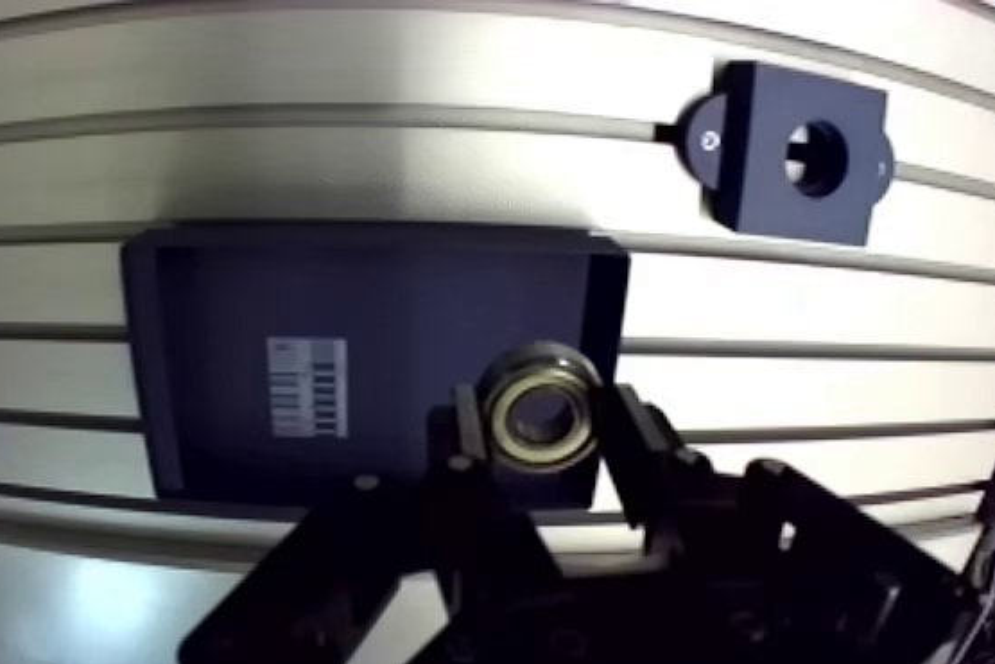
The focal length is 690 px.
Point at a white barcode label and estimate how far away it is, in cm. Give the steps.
Location: (307, 386)
Opposite edges: (269, 387), (346, 387)
Size in pixels = 346 − 269 = 77 px
Physical size ≈ 3.6 cm
Depth = focal length × physical size / size in pixels = 690 × 3.6 / 77 = 32.3 cm
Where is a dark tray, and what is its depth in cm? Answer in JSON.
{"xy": [438, 305], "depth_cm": 30.0}
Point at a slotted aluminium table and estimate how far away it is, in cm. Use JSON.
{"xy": [384, 171], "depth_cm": 28.4}
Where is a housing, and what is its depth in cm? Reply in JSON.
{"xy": [757, 167], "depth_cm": 25.8}
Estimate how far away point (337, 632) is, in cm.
10.8
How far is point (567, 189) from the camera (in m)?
0.288
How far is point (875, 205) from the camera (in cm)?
28.8
